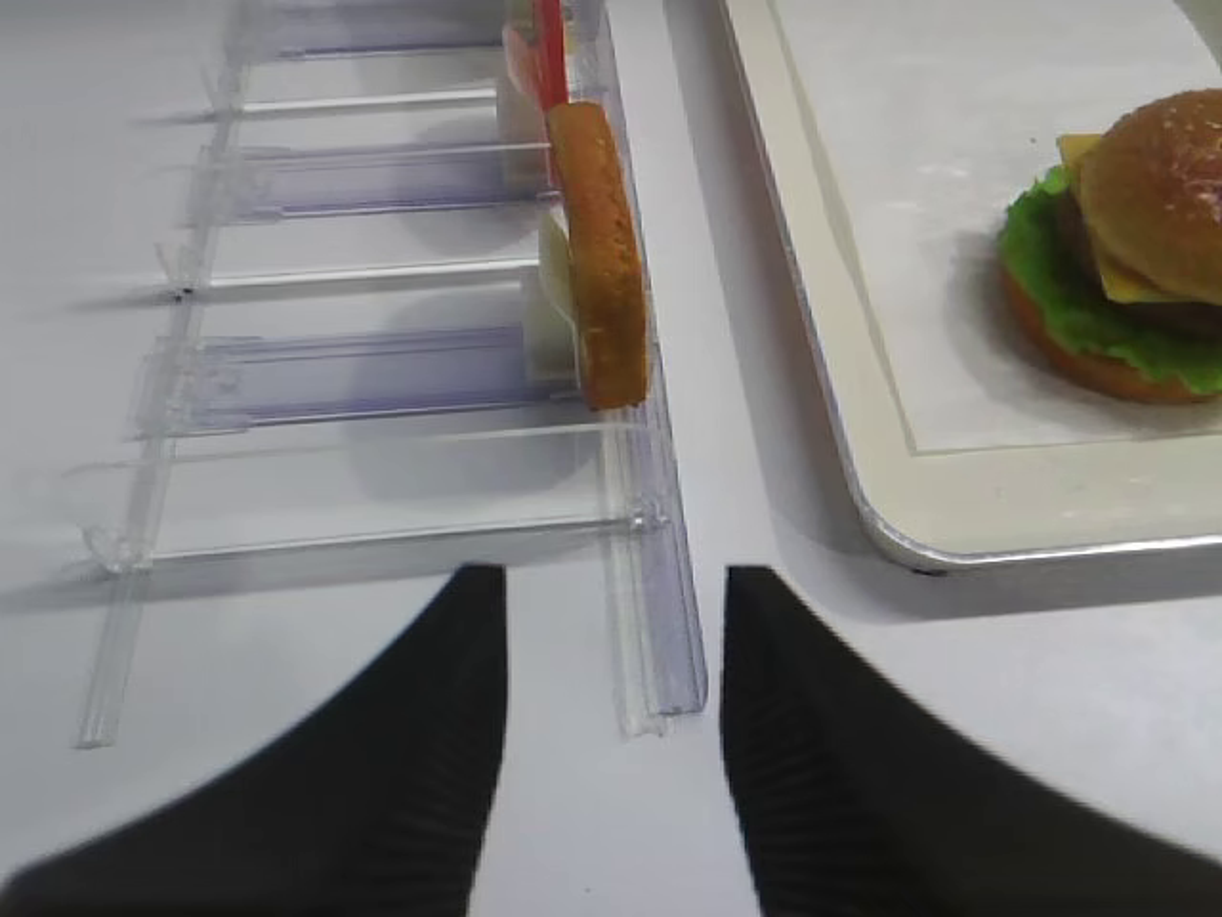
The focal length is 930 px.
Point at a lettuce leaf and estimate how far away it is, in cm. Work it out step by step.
Location: (1083, 323)
Endpoints: (1013, 204), (1170, 377)
Apparent span = √((1170 - 1013)² + (377 - 204)²) = 234 px
Actual span ≈ 7.5 cm
Distance = focal length · actual span / apparent span = 930 · 7.5 / 234 = 29.8 cm
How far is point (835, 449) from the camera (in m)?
0.305
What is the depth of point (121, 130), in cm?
39.7
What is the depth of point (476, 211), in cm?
36.8
